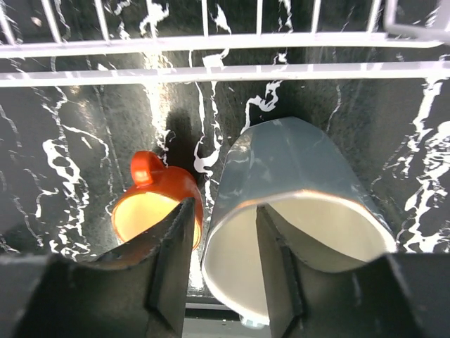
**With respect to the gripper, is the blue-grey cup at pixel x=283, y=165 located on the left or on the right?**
Right

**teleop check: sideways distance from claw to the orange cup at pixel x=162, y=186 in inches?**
1.6 in left

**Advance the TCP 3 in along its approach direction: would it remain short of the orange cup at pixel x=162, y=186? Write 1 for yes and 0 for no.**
0

